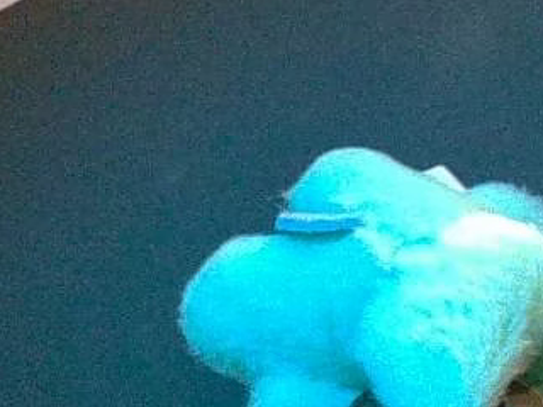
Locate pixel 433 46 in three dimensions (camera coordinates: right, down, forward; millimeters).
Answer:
(49, -47, 209)

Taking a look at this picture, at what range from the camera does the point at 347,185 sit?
11.7 cm

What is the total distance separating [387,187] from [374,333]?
31mm

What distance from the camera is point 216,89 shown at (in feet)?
0.77

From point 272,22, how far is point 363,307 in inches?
6.36

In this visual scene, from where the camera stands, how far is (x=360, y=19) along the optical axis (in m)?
0.23

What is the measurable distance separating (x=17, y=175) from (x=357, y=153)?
163 mm

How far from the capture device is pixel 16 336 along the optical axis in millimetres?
214

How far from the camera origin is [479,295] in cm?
8.9

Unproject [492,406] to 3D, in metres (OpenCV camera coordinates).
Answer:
(0.028, 0.025, 0.082)

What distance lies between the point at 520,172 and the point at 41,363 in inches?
5.72

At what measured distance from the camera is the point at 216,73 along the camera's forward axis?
0.24 metres

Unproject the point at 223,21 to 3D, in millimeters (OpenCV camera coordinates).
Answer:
(-16, -63, 251)

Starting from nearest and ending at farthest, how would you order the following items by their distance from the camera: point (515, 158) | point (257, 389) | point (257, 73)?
point (257, 389) → point (515, 158) → point (257, 73)

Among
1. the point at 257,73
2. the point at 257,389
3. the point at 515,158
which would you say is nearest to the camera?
the point at 257,389

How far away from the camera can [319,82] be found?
0.718 feet

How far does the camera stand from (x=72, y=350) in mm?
203

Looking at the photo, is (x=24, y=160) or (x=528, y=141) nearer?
(x=528, y=141)

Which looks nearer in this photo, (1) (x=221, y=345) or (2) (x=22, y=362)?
(1) (x=221, y=345)

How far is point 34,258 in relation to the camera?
228 millimetres

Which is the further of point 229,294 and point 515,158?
point 515,158

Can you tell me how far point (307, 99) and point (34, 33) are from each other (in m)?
0.13
